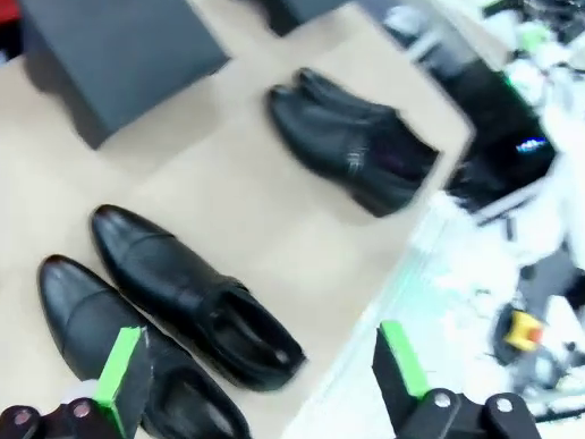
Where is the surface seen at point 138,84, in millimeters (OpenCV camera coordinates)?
(-176, -157, 437)

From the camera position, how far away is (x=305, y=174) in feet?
1.969

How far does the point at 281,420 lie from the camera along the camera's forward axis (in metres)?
0.443

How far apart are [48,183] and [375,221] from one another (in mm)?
468

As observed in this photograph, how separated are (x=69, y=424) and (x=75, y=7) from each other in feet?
1.567

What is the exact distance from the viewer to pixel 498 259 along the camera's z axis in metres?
0.787

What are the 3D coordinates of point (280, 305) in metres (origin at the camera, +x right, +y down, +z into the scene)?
(-0.014, 0.106, 0.499)

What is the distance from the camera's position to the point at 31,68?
1.398 feet

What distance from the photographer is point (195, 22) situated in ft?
1.650

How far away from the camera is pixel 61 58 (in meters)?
0.379

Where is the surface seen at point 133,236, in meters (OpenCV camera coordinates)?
(-0.161, 0.017, 0.396)

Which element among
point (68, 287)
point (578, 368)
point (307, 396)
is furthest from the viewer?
point (578, 368)

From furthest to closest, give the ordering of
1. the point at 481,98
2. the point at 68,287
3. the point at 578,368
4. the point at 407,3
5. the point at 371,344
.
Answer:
the point at 407,3
the point at 481,98
the point at 578,368
the point at 371,344
the point at 68,287

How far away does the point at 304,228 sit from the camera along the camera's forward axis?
22.13 inches

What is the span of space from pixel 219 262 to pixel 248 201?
9.7 cm

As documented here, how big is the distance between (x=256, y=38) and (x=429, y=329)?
65.1 cm

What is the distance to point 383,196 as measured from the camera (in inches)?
23.22

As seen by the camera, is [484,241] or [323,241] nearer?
[323,241]

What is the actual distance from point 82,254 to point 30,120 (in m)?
0.186

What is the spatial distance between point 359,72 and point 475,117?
124.4cm

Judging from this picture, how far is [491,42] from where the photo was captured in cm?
156.8

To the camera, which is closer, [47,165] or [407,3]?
[47,165]

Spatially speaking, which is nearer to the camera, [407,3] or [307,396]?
[307,396]
